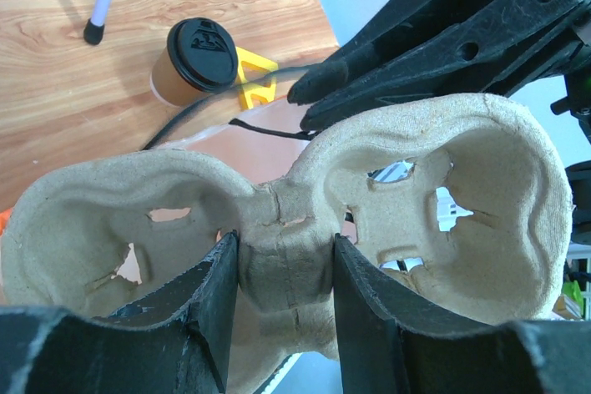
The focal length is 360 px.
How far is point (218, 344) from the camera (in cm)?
8.8
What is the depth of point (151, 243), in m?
0.15
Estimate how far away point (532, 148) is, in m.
0.12
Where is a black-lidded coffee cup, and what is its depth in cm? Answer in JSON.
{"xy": [194, 70], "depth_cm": 39.9}
